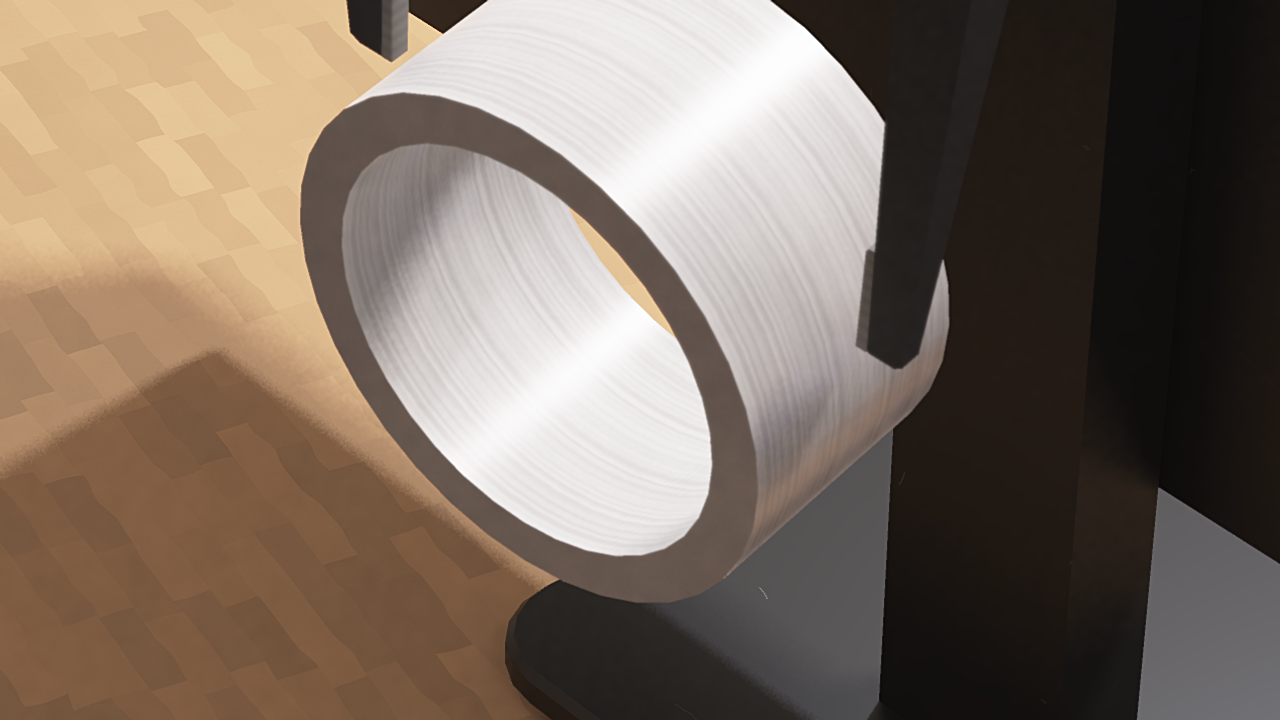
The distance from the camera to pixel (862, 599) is 43.5 inches.
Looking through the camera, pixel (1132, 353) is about 38.6 inches away.
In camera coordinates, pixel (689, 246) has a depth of 28.0 inches.
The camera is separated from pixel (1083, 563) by 39.5 inches.
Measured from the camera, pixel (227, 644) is 43.5 inches away.
